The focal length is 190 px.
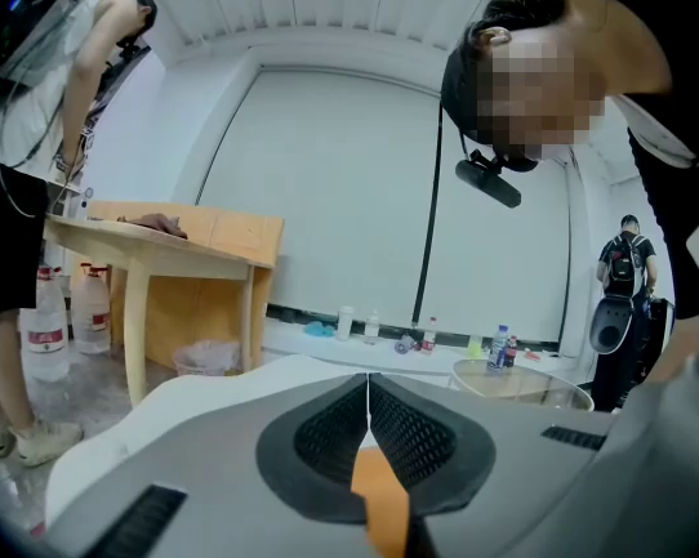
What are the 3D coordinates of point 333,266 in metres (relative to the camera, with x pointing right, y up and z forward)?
(-0.105, 0.083, 1.249)

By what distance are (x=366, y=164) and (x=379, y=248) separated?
0.62 metres

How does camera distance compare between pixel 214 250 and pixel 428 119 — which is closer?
pixel 214 250

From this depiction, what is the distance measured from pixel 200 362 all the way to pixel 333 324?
0.77m

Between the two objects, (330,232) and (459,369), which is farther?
(330,232)

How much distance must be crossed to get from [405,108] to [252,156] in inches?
51.25

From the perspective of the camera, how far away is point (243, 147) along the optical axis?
4.095 feet

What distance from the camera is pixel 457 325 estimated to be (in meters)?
1.26

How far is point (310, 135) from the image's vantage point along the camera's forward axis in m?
1.26

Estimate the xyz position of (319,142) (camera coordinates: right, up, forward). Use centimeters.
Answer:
(-23.6, 100.9, 126.5)

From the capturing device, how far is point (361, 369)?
1005 mm

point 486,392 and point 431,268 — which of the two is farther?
point 431,268

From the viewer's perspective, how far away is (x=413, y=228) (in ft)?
4.17

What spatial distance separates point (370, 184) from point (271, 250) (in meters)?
0.80

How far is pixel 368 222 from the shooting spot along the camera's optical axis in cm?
126.2

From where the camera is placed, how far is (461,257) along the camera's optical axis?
1270 millimetres

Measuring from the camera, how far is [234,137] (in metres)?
1.25

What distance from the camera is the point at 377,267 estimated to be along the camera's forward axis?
4.127 feet

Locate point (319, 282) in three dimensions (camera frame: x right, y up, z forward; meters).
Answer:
(-0.195, -0.025, 1.244)

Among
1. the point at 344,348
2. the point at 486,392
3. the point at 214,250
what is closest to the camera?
the point at 214,250

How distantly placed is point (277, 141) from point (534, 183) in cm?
235.3

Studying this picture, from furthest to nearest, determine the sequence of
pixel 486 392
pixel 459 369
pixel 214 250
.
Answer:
1. pixel 459 369
2. pixel 486 392
3. pixel 214 250

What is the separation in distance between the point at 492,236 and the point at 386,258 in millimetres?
895
